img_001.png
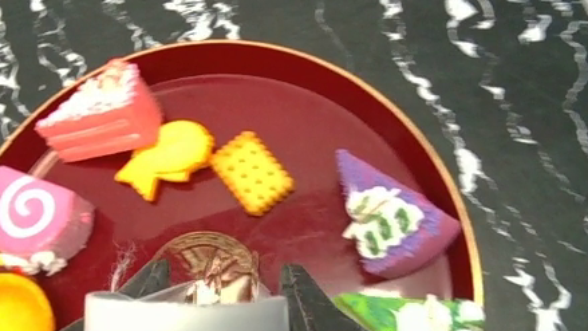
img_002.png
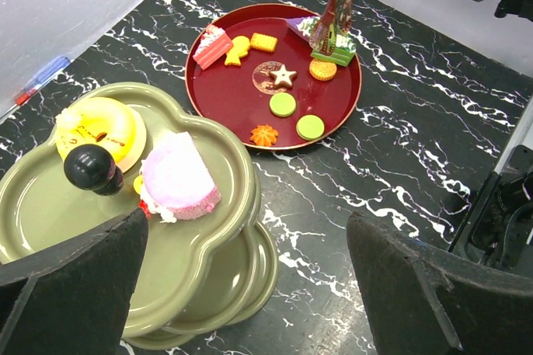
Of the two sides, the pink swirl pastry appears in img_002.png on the left.
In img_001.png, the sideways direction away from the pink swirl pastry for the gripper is right.
